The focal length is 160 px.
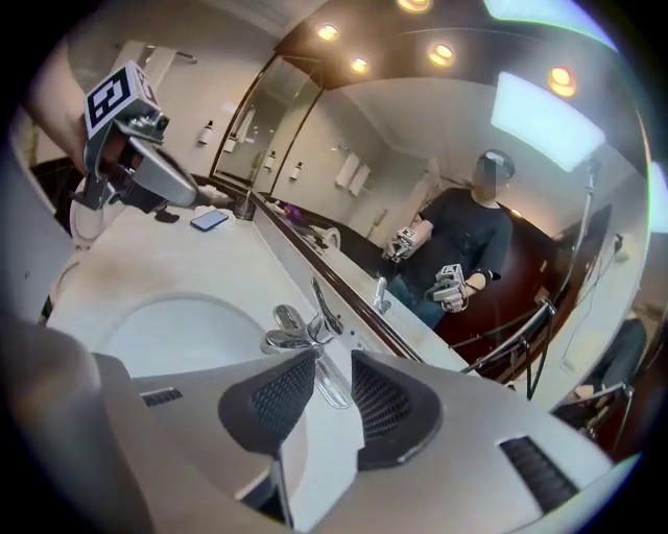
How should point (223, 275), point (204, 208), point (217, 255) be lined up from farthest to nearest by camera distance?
point (204, 208) → point (217, 255) → point (223, 275)

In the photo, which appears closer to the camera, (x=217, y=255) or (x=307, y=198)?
(x=217, y=255)

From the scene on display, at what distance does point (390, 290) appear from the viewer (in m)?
0.96

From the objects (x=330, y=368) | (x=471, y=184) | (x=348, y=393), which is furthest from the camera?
(x=471, y=184)

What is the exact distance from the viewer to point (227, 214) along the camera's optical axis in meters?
0.61

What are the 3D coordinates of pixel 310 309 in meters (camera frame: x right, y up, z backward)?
(-0.070, -0.110, -0.435)

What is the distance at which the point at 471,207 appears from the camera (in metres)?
0.67

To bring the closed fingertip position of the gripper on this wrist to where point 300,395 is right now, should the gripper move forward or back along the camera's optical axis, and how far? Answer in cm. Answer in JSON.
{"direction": "back", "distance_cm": 1.9}

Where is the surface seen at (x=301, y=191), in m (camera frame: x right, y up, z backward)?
(-0.331, 0.770, -1.412)

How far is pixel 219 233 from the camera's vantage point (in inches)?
20.93

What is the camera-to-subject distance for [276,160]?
1132 millimetres

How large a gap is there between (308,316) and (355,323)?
0.433 feet

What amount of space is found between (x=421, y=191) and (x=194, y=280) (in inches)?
84.01

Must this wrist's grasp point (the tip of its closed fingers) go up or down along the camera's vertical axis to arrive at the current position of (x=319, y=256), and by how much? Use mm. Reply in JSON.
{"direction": "up", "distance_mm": 94}

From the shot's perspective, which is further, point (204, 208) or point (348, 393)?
point (204, 208)

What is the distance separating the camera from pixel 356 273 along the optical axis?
0.90m

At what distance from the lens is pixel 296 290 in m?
0.48

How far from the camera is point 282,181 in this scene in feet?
4.13

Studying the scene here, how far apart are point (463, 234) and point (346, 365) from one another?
86.4 cm

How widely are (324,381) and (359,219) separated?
1.92 metres

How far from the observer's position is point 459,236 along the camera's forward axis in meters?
0.71

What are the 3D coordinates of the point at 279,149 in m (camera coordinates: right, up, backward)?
(-0.471, 1.019, -1.089)

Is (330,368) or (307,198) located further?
(307,198)

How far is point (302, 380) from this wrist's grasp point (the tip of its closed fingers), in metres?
0.03

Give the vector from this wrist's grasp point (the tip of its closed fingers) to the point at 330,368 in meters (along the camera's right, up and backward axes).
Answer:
(-0.003, -0.151, -0.190)

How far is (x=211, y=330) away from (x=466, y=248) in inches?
41.84

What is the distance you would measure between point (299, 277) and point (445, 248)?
0.78 metres
